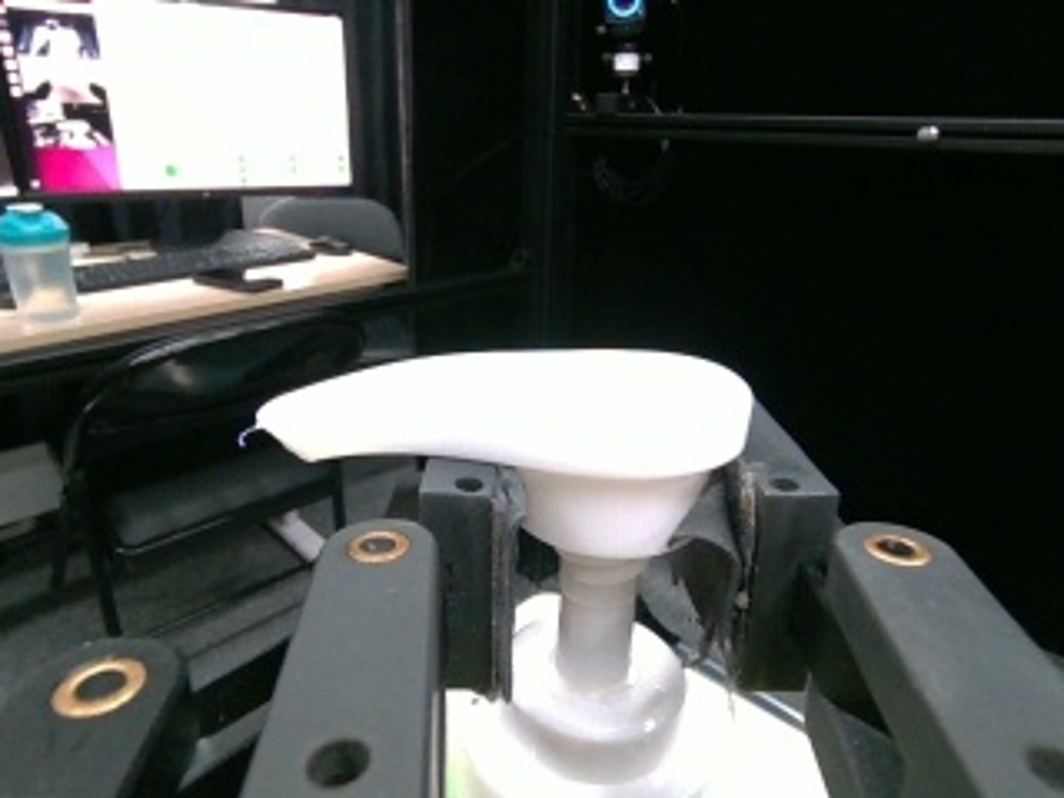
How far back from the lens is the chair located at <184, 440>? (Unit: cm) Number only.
130

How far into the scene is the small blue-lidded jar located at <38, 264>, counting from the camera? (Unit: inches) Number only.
39

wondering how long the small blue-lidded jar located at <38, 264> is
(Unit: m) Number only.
0.16

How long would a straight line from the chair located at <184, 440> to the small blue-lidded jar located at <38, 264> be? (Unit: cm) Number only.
41

